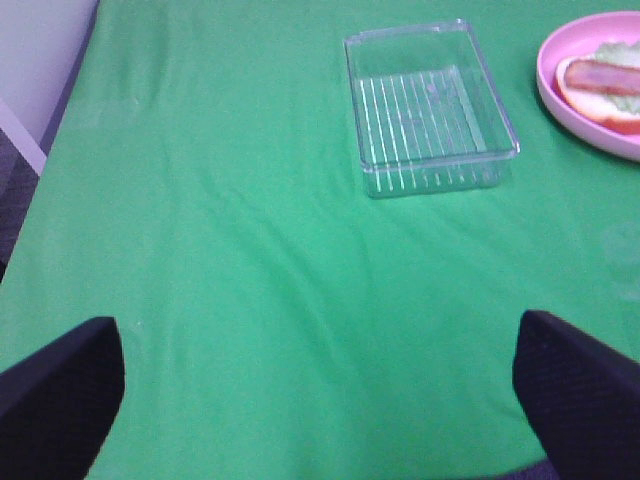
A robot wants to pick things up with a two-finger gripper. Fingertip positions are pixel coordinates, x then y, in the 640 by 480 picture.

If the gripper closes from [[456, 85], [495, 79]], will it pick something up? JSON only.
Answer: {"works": true}

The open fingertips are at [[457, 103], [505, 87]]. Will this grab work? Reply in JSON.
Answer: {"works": true}

